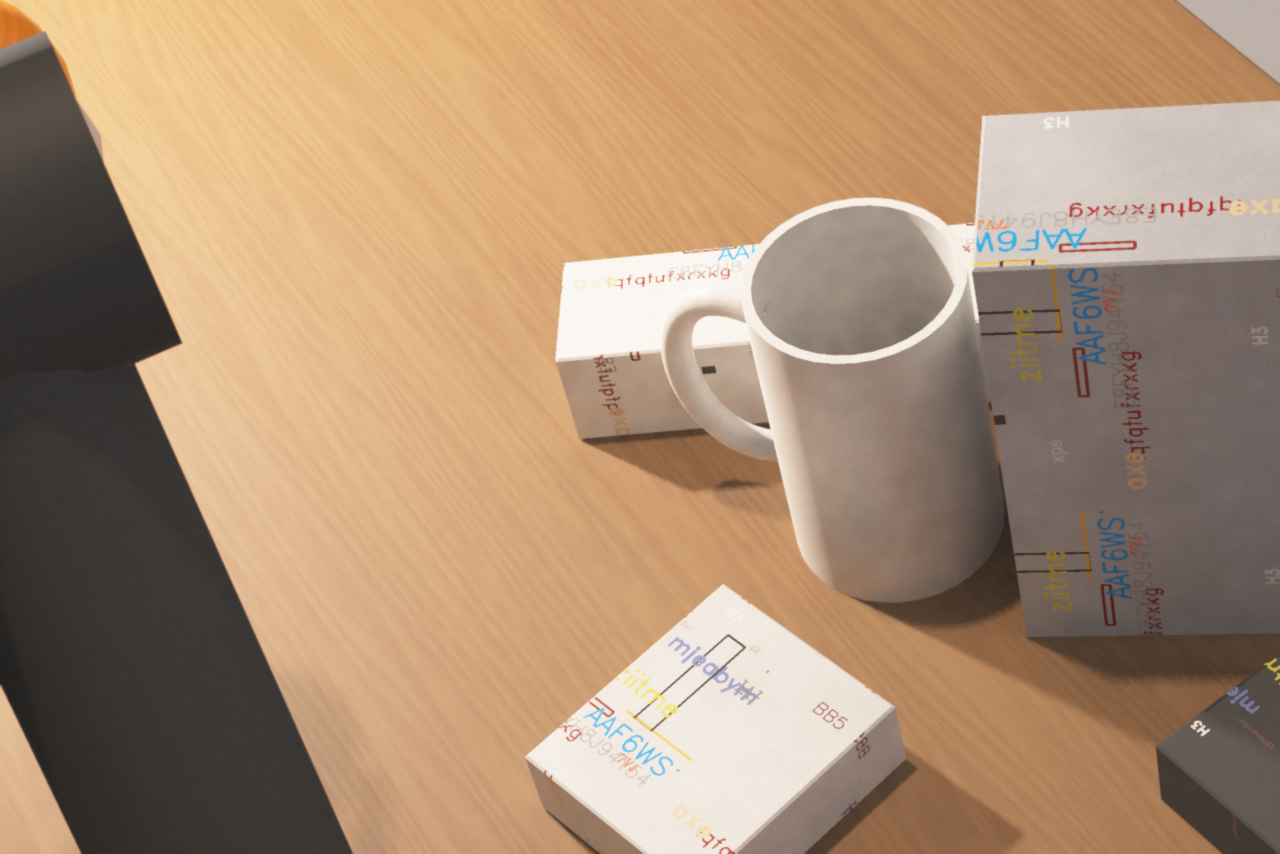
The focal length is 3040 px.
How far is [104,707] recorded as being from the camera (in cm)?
57.6

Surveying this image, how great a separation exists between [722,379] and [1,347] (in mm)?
455

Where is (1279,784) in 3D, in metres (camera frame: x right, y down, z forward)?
(0.176, 0.098, 0.837)

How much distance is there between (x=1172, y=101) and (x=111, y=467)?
582 mm

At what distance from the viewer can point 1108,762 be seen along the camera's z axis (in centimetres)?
88.5

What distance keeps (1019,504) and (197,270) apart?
14.13 inches

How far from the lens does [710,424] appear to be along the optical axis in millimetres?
952

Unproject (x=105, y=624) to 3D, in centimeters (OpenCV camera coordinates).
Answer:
(-10.0, 3.7, 57.1)

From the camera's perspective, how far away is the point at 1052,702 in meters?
0.903

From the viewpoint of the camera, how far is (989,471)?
0.924 meters

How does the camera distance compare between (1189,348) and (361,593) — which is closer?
(1189,348)

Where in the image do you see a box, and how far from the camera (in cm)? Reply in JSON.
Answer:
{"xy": [719, 743], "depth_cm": 88.2}

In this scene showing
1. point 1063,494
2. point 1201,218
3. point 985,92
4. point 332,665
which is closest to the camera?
point 1201,218

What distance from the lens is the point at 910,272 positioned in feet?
2.999

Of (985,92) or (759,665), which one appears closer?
(759,665)

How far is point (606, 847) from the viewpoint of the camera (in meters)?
0.887

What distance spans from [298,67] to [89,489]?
2.019 feet

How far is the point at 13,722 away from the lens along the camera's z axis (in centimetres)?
97.3
